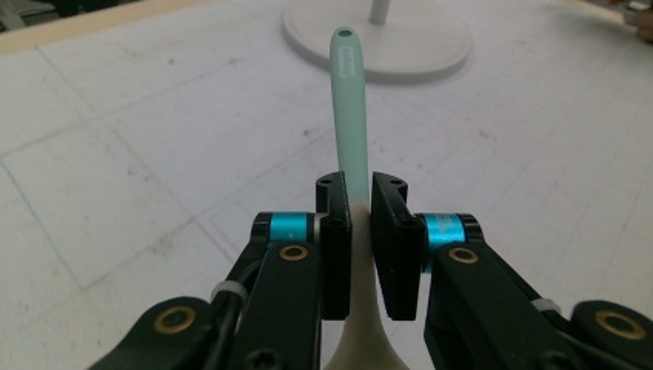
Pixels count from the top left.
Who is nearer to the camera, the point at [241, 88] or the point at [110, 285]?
It's the point at [110, 285].
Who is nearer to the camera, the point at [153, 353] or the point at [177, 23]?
It's the point at [153, 353].
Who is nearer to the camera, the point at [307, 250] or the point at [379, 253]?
It's the point at [307, 250].
